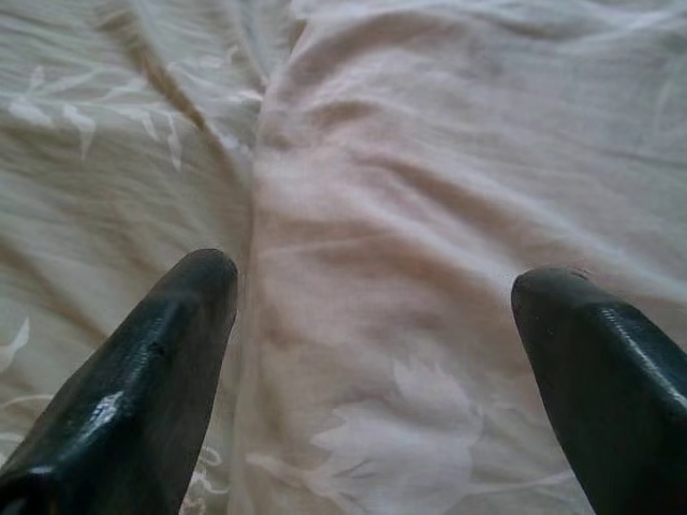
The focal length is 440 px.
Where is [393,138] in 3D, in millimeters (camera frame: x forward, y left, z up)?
(203, -23, 56)

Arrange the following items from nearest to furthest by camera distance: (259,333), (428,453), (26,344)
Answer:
(428,453) < (259,333) < (26,344)

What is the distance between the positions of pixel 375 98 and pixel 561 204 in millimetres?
101

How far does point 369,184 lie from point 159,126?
6.74 inches

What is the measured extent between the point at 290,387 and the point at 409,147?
0.391ft

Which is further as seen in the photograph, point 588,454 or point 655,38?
point 655,38

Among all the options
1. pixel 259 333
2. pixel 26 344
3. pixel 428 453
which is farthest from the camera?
pixel 26 344

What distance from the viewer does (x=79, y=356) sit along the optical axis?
23.1cm

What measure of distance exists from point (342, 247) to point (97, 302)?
153 millimetres

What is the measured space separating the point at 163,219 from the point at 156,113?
79mm

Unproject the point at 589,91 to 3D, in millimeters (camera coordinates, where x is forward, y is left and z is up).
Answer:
(231, -132, 90)

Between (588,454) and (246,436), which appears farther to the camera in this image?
(246,436)

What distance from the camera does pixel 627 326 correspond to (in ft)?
0.223

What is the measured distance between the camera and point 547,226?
0.622 feet

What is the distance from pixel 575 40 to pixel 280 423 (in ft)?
0.846

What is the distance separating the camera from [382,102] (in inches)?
8.33

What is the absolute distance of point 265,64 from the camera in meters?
0.325

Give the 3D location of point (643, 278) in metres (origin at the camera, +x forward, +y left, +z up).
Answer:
(0.182, -0.127, -0.008)

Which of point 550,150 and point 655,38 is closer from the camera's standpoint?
point 550,150

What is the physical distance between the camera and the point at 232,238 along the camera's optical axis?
10.53 inches

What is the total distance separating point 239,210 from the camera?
0.274m

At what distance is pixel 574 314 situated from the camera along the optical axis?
76 millimetres

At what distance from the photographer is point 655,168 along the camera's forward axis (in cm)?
21.2
